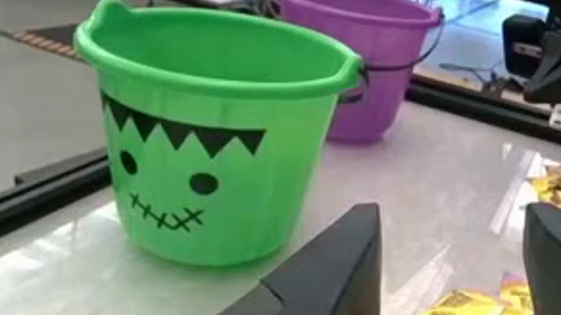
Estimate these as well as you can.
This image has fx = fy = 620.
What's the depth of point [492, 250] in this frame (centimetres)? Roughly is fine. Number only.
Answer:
44
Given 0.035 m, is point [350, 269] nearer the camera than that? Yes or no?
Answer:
no
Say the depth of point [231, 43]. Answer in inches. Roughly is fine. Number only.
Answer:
19
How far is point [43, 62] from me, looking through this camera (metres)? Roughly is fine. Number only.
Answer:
3.38
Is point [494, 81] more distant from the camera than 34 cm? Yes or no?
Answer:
yes
